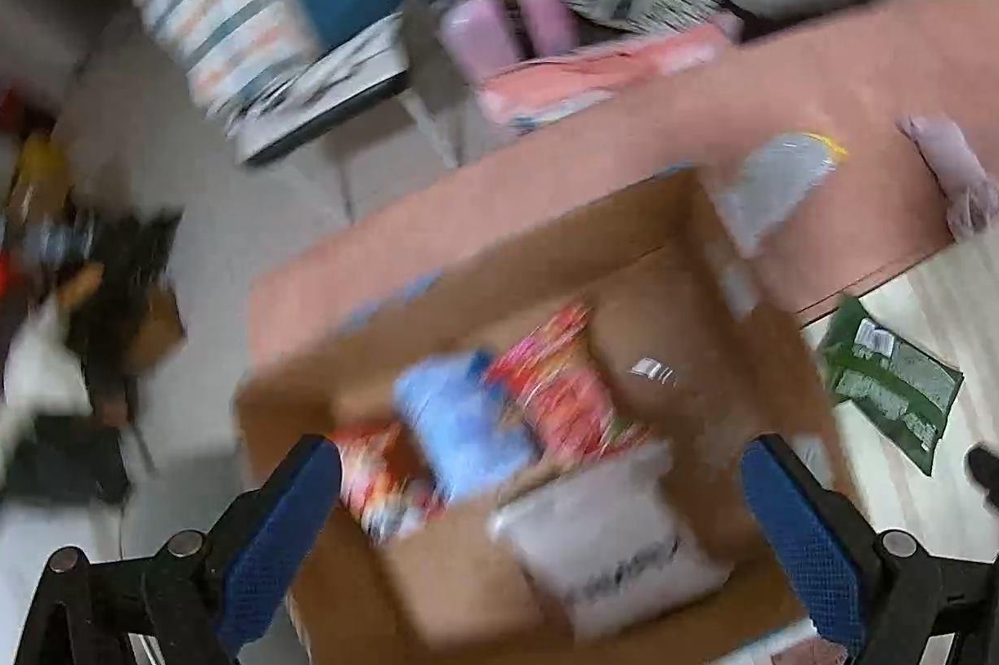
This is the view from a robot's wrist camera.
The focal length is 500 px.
<question>Which side of the white packet at (617, 546) needs a block so the green pouch can't slide sideways into it, left or right, from the camera's view?</question>
<answer>right</answer>
<question>If x runs from the photo's left edge rightward, is the blue packet at (454, 423)'s x minus the green pouch's x negative?</question>
<answer>yes</answer>
<question>If the camera panned right, would the cardboard box at (723, 301)'s distance from the centre of the view grow?</question>
<answer>no</answer>
